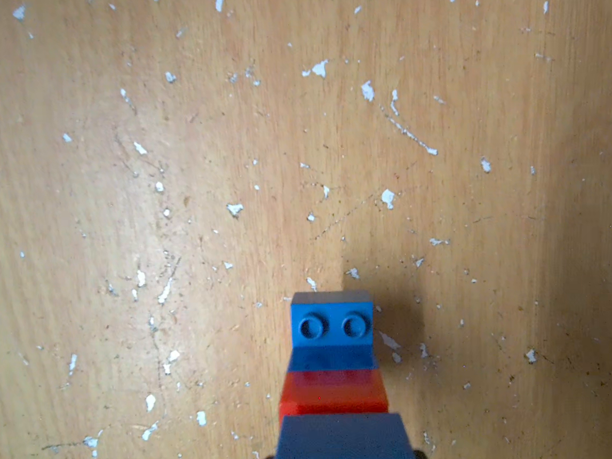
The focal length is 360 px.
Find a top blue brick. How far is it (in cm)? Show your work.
Location: (331, 318)
Edge pixels: (291, 319), (372, 318)
Apparent span = √((372 - 291)² + (319 - 318)²) = 81 px
Actual span ≈ 3.0 cm
Distance = focal length · actual span / apparent span = 360 · 3.0 / 81 = 13.3 cm
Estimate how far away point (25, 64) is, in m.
0.169
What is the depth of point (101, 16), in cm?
16.7
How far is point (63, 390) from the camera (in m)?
0.199
